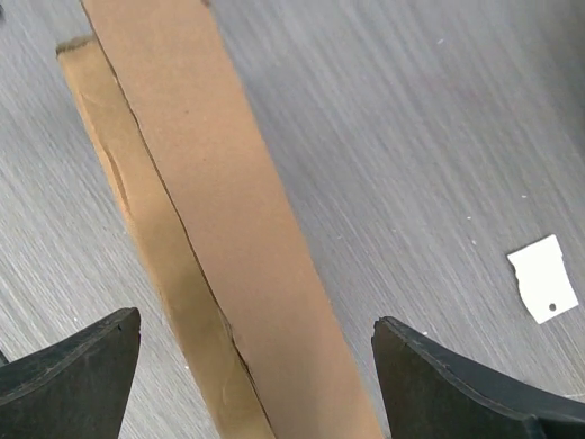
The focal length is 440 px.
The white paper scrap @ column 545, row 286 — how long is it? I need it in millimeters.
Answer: about 69 mm
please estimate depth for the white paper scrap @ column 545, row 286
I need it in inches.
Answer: about 15.4 in
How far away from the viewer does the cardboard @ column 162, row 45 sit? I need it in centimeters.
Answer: about 14.3 cm
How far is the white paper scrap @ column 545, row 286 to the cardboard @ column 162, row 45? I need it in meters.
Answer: about 0.388 m
